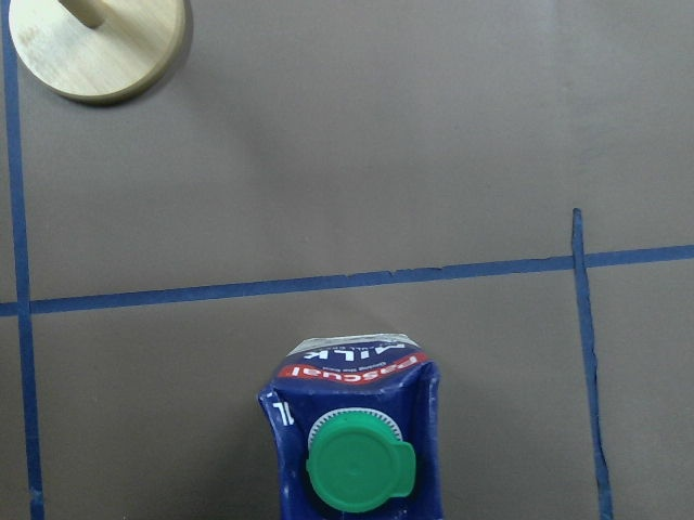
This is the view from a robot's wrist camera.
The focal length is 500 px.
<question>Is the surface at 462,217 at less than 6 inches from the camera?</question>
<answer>no</answer>
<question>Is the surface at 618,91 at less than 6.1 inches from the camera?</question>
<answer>no</answer>
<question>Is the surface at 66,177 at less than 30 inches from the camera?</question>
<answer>yes</answer>
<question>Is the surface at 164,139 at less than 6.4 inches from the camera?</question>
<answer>no</answer>
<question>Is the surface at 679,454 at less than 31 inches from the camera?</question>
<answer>yes</answer>
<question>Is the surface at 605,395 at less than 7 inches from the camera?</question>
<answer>no</answer>
